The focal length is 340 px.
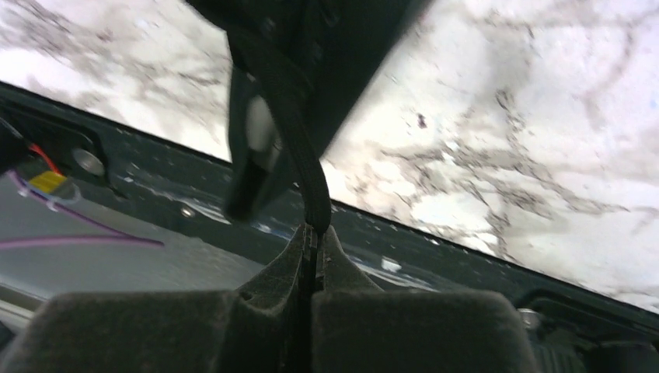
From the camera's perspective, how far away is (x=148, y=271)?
1.544ft

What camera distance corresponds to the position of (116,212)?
14.94 inches

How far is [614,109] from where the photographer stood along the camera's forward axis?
176mm

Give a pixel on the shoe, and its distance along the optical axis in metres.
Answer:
(343, 40), 0.147 metres

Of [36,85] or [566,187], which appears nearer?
[566,187]

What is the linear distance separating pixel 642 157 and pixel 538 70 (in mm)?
83

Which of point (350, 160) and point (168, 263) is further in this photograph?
point (168, 263)

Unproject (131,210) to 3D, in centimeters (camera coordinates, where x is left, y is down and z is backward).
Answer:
(21.8, 2.4, -36.5)

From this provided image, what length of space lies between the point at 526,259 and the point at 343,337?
11.14 inches

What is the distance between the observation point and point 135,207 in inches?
14.17

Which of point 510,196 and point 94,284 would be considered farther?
point 94,284

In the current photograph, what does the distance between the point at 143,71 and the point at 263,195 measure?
13.7 cm

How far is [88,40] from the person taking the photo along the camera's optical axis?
9.22 inches

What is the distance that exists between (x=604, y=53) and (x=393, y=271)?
227mm

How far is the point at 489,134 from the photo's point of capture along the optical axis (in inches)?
8.02

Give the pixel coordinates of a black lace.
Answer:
(299,125)

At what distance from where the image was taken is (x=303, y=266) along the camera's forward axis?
0.309ft

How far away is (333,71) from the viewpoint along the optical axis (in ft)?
0.52

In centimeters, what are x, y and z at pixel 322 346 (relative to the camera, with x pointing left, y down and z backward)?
(0.1, 1.4, -3.0)
